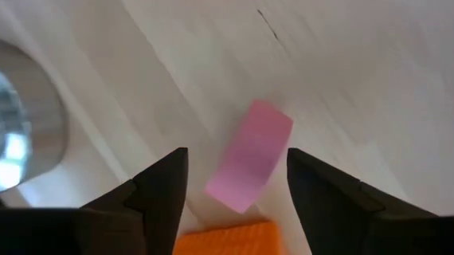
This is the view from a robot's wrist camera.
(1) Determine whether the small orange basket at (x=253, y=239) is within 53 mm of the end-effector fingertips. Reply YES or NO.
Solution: NO
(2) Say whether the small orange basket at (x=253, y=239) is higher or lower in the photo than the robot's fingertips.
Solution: lower
